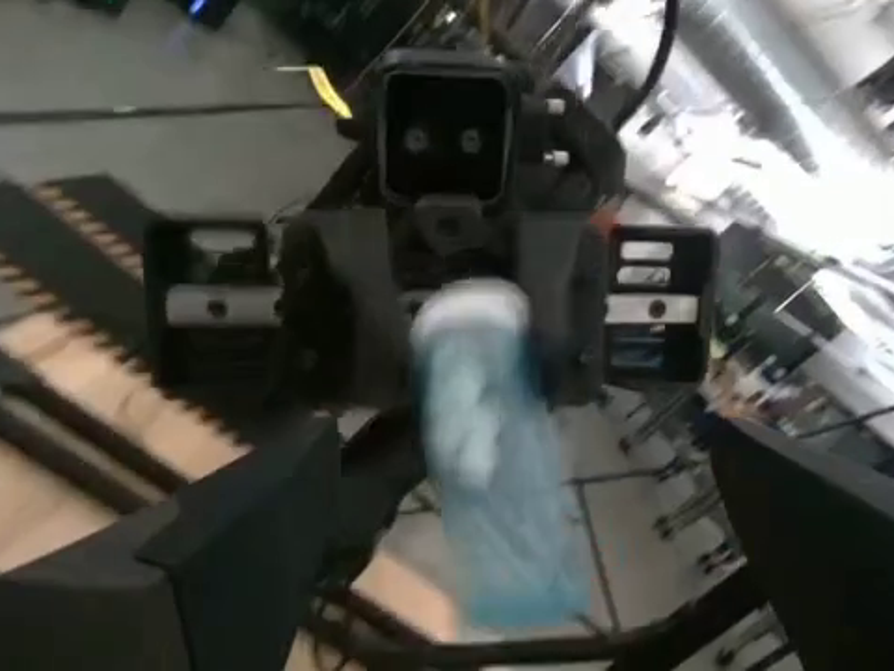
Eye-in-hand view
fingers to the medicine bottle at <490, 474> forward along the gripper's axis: 0.01 m
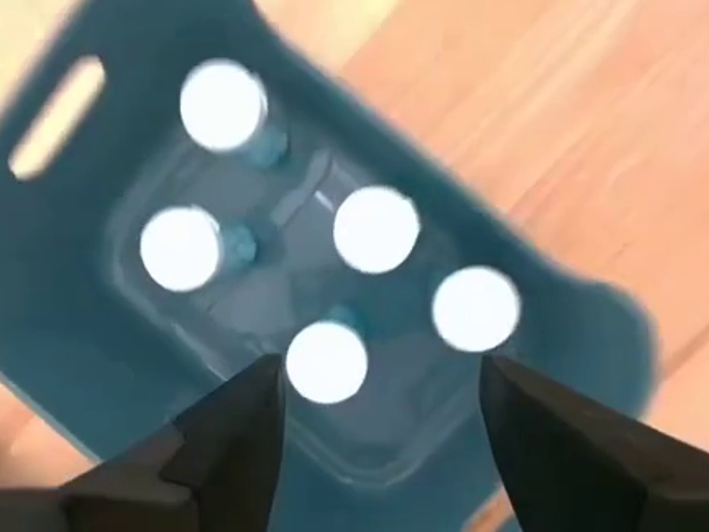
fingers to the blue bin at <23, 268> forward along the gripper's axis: 0.09 m
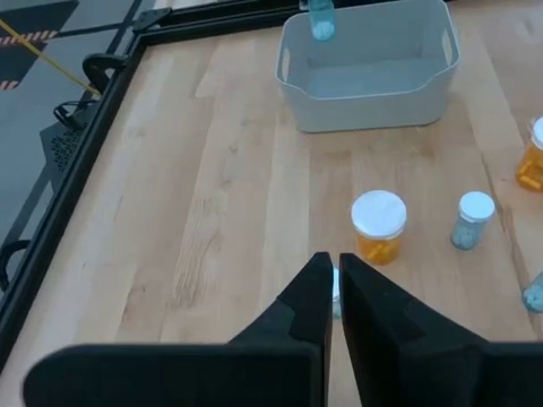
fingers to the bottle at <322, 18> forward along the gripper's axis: 0.27 m
